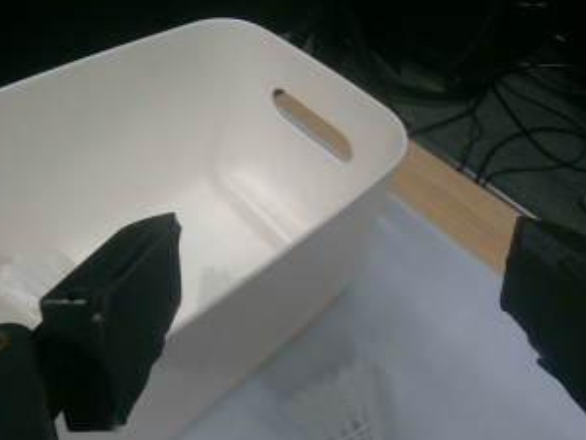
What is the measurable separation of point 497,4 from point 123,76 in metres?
1.228

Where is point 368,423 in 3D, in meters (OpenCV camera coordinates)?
(0.043, 0.115, 0.239)

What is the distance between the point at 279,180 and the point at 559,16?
1847 millimetres

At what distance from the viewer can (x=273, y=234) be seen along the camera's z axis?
361mm

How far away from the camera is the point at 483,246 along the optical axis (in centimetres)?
39.4

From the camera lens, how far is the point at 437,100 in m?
1.534

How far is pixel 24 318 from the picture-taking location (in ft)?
0.860

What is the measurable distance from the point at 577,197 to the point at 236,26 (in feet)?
4.384

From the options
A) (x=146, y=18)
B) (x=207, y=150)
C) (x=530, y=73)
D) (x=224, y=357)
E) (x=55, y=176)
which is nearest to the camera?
(x=224, y=357)

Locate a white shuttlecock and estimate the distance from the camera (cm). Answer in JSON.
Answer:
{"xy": [22, 275], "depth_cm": 26.3}

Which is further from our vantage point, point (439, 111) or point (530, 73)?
point (530, 73)

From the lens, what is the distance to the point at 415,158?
0.461 metres

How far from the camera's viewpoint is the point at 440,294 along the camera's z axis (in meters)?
0.337

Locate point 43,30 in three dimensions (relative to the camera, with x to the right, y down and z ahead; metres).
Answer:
(-0.593, -0.452, 1.006)

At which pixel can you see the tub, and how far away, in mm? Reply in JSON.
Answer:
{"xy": [180, 148], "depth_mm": 351}

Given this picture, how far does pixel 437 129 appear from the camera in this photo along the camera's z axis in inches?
56.89

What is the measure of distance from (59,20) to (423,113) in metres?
1.134

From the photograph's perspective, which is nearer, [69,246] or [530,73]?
[69,246]

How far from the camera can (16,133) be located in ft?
0.832
